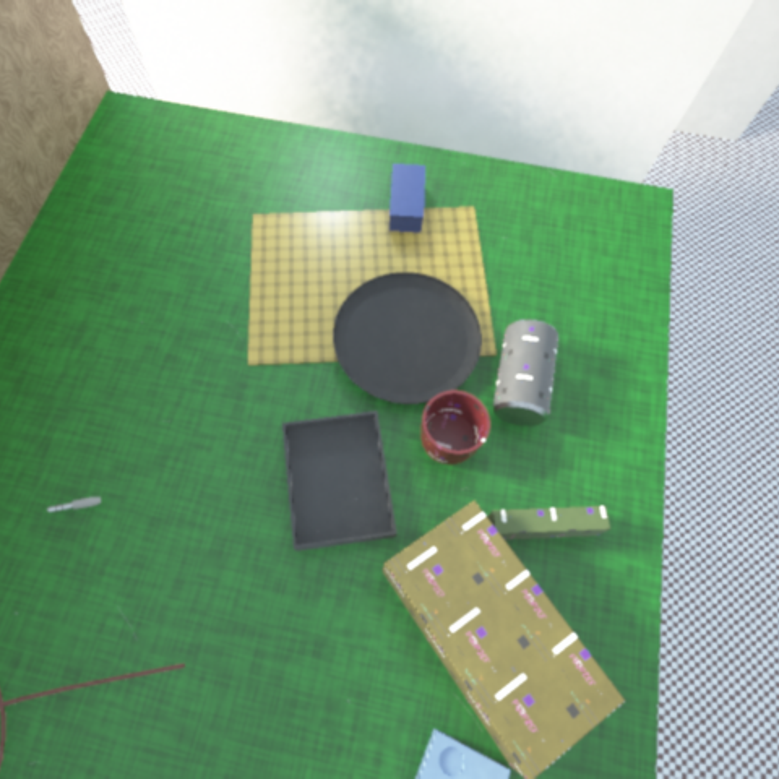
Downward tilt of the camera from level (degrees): 66°
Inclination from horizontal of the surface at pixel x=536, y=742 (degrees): 0°
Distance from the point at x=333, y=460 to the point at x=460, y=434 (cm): 16 centimeters
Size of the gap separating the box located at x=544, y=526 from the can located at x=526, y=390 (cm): 11 centimeters
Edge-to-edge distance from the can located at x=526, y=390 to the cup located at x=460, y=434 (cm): 2 centimeters
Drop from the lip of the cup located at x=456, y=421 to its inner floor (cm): 6 centimeters
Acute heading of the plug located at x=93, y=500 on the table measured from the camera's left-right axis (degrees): 12°
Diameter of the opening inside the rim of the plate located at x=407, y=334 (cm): 19 centimeters
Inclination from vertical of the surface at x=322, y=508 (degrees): 90°
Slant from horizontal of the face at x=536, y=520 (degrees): 0°
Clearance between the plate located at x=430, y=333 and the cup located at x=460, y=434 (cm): 1 centimeter
